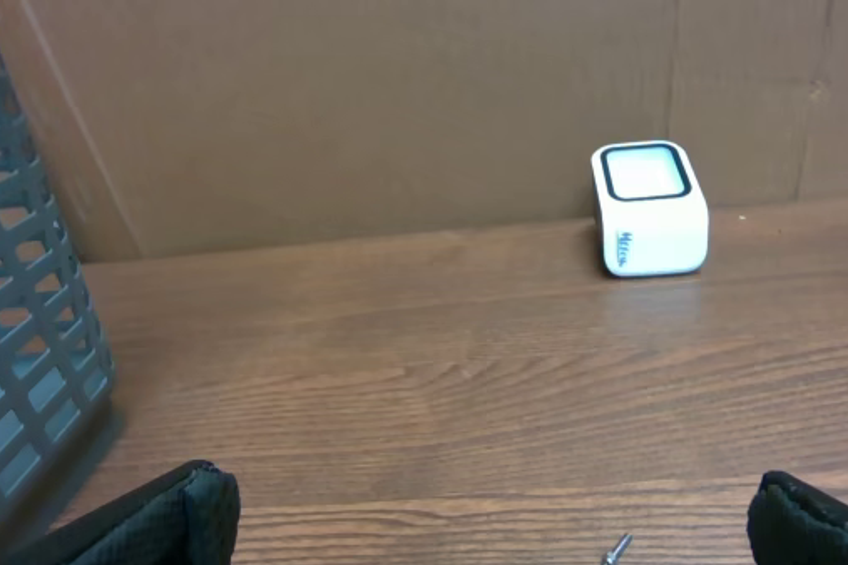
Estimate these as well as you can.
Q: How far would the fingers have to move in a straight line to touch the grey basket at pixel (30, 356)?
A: 32.1 cm
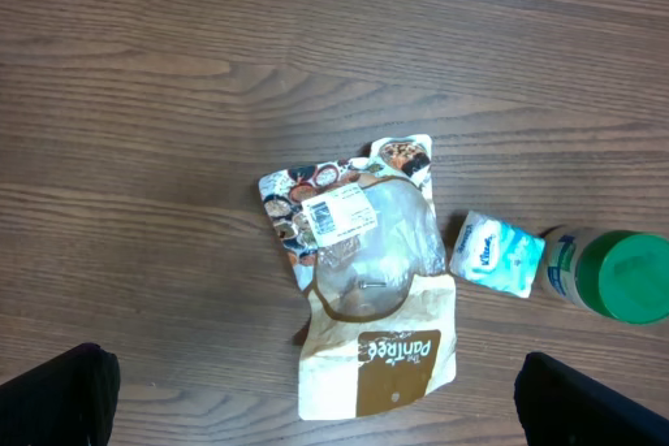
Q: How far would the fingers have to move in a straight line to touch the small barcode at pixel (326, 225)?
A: 22.2 cm
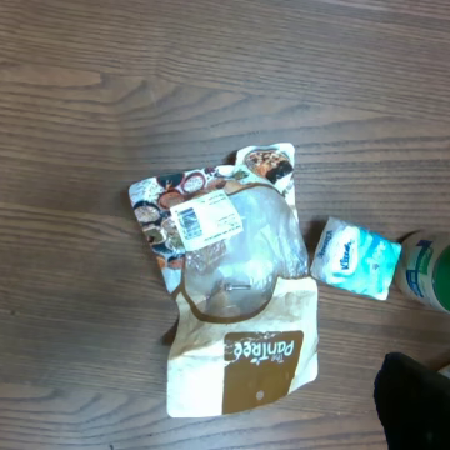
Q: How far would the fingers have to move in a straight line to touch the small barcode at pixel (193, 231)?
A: 22.2 cm
